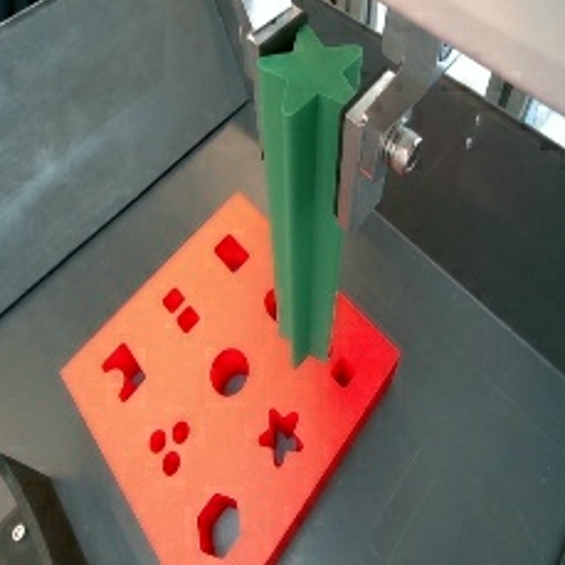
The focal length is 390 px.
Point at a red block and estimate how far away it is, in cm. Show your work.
Pixel: (188, 393)
Endpoints: (126, 306), (317, 492)
Span in pixels = sqrt((317 - 126)^2 + (492 - 306)^2) = 267 px
True span: about 23.0 cm
Depth = focal length * true span / span in pixels = 390 * 23.0 / 267 = 33.6 cm
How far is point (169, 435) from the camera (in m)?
0.33
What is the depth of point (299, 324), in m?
0.20
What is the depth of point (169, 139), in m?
0.54
